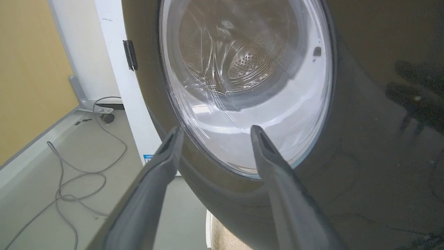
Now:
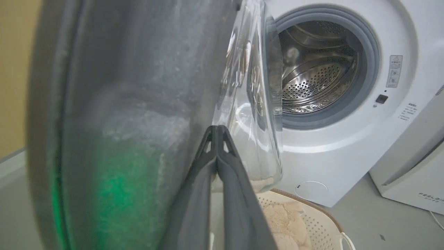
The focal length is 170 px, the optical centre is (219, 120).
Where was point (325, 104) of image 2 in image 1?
[270, 73]
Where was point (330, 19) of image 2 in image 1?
out of view
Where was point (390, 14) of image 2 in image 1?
out of view
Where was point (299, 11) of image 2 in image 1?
out of view
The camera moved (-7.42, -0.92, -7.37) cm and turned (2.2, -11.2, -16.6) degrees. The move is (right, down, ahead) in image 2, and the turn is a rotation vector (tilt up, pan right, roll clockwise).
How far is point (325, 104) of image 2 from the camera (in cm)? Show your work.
In image 1: (270, 73)
Lens distortion: small
With the camera's turn undone = (270, 73) rotated by (-2.2, 11.2, 16.6) degrees = (320, 99)
Disparity in x = 320 − 325 = -5 px, too small to triangulate
Depth by eye ≈ 52.5 cm
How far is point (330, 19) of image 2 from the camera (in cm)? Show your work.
In image 1: out of view, so can't triangulate
Depth by eye ≈ 38.2 cm
